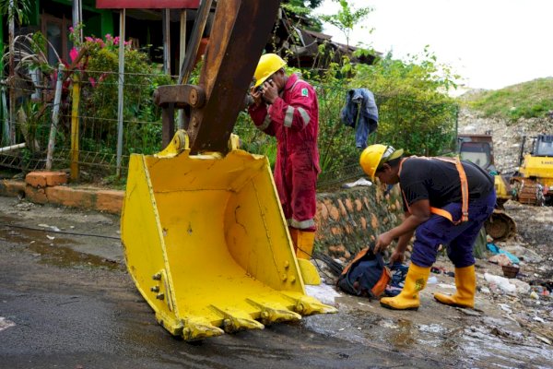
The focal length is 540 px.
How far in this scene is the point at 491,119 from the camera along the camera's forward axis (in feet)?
104

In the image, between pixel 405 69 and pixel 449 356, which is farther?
pixel 405 69

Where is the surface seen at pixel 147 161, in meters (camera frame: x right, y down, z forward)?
(-0.76, -0.13, 3.21)

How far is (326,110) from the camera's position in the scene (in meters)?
7.26

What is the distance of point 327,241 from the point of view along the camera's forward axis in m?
6.20

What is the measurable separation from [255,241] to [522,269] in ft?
20.6

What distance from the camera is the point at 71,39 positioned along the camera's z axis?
8.05 meters

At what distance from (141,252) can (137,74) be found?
3743mm

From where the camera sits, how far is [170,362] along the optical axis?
106 inches

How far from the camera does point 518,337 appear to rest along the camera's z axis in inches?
166

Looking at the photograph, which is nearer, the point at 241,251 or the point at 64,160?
the point at 241,251

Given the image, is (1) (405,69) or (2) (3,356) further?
(1) (405,69)

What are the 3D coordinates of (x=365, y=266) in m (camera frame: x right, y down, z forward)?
(0.75, 0.69, 4.57)

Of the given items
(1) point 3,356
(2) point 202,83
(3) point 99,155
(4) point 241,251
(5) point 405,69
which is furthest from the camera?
(5) point 405,69

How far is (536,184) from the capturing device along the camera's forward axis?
15.5 metres

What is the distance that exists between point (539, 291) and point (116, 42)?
6.72 meters

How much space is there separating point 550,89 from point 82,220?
3376 centimetres

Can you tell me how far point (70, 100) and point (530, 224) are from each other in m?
10.7

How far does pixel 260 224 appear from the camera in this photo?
3.57 meters

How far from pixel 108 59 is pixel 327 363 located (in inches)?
207

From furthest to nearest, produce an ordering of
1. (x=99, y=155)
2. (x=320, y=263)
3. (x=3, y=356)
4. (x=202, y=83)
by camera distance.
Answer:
(x=99, y=155)
(x=320, y=263)
(x=202, y=83)
(x=3, y=356)

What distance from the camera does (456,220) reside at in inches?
170

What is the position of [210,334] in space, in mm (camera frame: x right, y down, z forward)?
(-324, 736, 2658)
